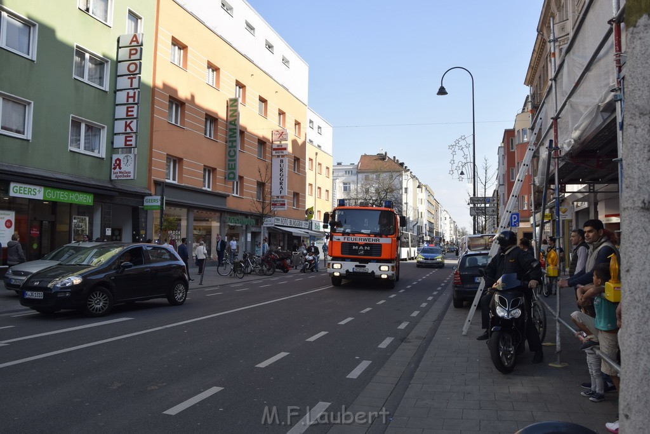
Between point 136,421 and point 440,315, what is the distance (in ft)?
28.7

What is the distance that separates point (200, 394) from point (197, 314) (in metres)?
6.21

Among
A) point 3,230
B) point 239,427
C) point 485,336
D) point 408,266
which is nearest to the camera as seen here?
point 239,427

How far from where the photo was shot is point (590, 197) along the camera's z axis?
20250 mm

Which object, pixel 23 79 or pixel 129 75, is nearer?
pixel 23 79

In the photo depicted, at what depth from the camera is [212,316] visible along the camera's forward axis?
11.3 m

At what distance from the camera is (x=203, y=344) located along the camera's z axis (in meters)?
8.09

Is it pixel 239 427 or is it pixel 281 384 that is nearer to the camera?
pixel 239 427

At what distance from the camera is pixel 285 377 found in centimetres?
625

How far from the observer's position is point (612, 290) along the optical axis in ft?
15.3

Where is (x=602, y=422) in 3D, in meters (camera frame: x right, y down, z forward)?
(2.43, 1.80, 4.54)

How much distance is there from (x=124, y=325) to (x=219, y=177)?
21.6 meters

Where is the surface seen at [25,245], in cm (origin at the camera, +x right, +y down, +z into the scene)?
(-1070, 102, 1853)

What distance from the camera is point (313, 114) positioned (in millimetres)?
49781

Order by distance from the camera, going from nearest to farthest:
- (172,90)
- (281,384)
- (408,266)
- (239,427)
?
1. (239,427)
2. (281,384)
3. (172,90)
4. (408,266)

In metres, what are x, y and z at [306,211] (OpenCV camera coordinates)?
(-1.44, -0.39, 39.88)

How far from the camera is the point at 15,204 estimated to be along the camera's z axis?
1791 centimetres

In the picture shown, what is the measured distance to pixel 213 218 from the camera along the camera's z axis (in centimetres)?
3036

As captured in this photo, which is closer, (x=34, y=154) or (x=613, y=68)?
(x=613, y=68)

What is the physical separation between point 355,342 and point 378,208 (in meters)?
11.0

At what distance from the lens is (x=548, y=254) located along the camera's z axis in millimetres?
17547

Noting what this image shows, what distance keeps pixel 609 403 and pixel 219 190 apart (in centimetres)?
2757

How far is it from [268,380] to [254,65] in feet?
106
